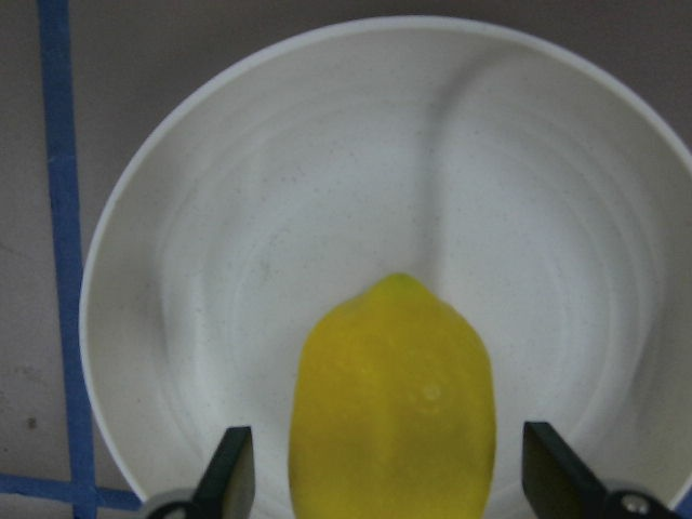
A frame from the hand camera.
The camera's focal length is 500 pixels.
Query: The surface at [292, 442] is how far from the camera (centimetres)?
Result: Around 13.7 centimeters.
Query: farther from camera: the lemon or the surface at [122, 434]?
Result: The surface at [122, 434].
